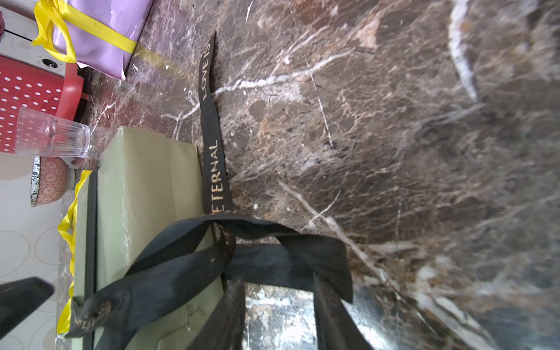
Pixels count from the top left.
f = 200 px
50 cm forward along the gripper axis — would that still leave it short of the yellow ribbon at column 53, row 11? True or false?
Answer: False.
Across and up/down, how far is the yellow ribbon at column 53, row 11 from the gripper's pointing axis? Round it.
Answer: Left by 0.28 m / up by 0.15 m.
